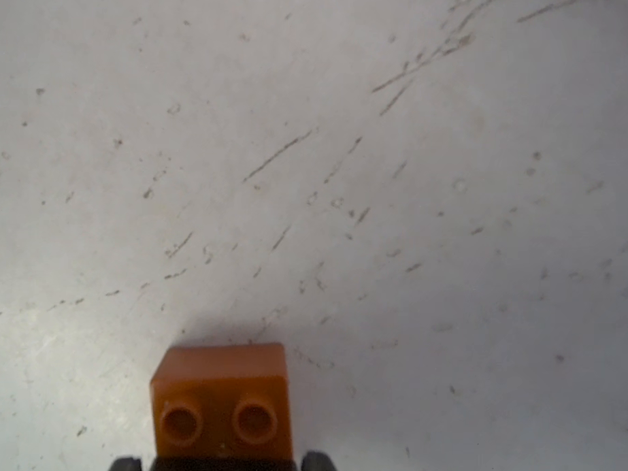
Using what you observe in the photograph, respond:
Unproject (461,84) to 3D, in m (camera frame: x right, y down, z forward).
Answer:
(0.034, -0.034, 0.120)

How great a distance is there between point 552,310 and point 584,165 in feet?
0.110

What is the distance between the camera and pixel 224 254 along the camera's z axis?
4.64 inches

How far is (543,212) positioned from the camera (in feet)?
0.411

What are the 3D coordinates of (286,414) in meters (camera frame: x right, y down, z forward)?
(-0.007, 0.036, 0.102)

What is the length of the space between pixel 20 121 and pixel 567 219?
0.457 ft

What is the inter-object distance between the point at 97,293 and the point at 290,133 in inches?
2.55

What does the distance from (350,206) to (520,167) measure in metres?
0.041

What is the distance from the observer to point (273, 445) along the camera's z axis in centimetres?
10.2

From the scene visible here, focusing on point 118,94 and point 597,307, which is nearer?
point 118,94

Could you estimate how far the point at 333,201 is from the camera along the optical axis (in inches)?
4.70

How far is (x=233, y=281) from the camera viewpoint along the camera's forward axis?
0.119 meters

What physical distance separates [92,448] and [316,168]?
3.73 inches

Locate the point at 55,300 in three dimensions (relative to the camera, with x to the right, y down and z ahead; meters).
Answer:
(-0.071, 0.017, 0.114)

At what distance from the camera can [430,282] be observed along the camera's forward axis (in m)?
0.125

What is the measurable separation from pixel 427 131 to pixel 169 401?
8.5 centimetres

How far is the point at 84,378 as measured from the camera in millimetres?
118

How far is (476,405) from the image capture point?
5.11 inches

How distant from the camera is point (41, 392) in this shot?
0.383 feet
